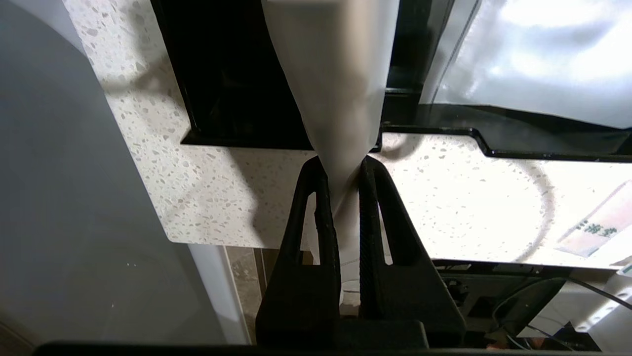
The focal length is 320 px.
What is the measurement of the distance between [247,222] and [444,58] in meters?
0.18

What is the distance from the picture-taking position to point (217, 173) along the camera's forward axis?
21.5cm

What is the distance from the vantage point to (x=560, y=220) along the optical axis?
22.5cm

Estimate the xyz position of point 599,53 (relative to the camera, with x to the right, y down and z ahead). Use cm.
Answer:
(10.4, -4.7, 11.7)

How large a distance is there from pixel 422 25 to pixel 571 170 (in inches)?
5.38

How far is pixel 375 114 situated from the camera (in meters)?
0.11

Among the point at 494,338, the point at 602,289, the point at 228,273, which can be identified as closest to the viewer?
the point at 602,289

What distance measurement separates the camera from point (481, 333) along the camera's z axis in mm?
494

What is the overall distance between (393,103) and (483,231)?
5.55 inches

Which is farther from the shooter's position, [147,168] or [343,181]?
[147,168]

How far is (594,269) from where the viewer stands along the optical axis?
405 mm

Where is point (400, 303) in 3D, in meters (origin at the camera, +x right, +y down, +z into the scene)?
(0.020, 0.028, 0.074)

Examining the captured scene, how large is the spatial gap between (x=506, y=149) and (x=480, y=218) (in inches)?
4.41

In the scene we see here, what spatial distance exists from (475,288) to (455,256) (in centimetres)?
19.9

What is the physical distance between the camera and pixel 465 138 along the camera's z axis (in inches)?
7.30

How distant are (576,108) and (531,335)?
1.551 feet

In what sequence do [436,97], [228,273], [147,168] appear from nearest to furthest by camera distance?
1. [436,97]
2. [147,168]
3. [228,273]

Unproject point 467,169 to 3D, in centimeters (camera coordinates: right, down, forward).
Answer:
(9.5, -0.7, 20.0)

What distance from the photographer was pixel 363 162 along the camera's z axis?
0.392ft

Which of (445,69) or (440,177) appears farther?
(440,177)

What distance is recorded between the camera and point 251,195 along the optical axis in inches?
8.92

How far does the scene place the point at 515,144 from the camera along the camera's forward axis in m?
0.13
